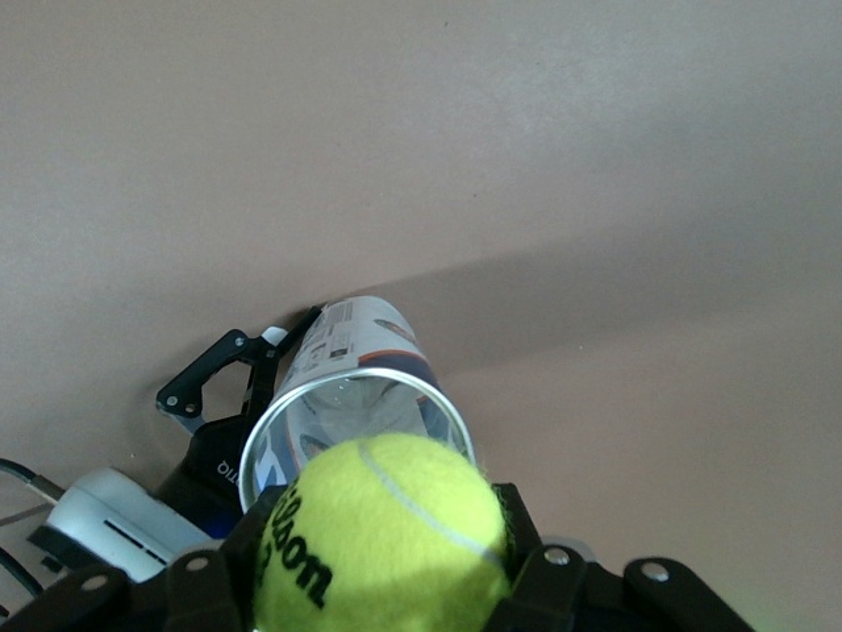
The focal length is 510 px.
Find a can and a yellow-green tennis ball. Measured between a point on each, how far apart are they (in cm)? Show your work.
Can: at (334, 368), depth ≈ 19.5 cm
Yellow-green tennis ball: at (384, 539), depth ≈ 10.7 cm
Difference across the image ≈ 3.8 cm
Depth difference = 19.5 - 10.7 = 8.8 cm
Distance = √(difference across the image² + depth difference²) = √(3.8² + 8.8²) = 9.6 cm
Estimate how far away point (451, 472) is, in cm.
12.7
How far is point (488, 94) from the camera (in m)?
0.335
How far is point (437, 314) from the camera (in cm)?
36.5
